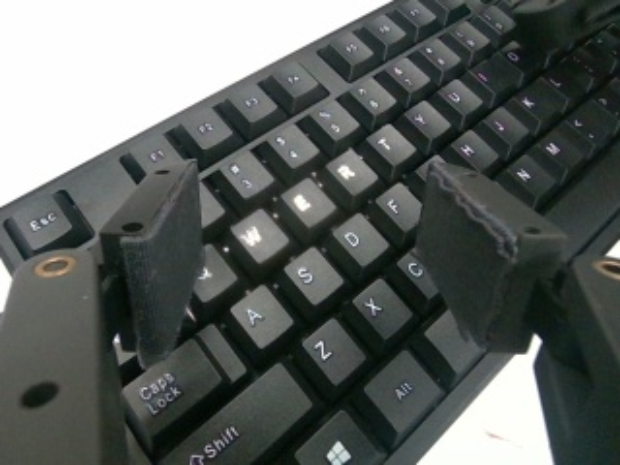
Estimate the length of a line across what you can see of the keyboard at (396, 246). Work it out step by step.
Real size: about 13.1 cm
Edges: (293, 53), (476, 394)
Size in pixels = sqrt((476 - 293)^2 + (394 - 53)^2) = 387 px
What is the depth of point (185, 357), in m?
0.108
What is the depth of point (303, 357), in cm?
11.2
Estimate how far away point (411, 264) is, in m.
0.126
